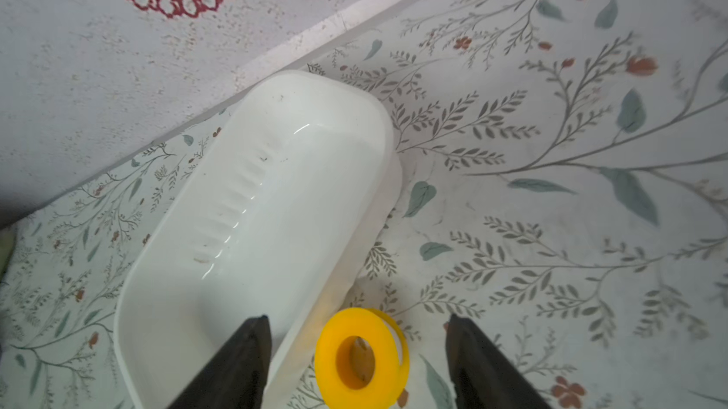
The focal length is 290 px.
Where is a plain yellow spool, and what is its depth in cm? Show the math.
Location: (359, 403)
Opposite edges: (314, 365), (409, 365)
Size in the image = 409 − 314 = 95 px
Actual size ≈ 6.2 cm
Depth = focal length × actual size ÷ size in the image = 290 × 6.2 ÷ 95 = 18.9 cm
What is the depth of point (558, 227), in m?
0.189
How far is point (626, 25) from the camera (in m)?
0.219
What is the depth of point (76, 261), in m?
0.405
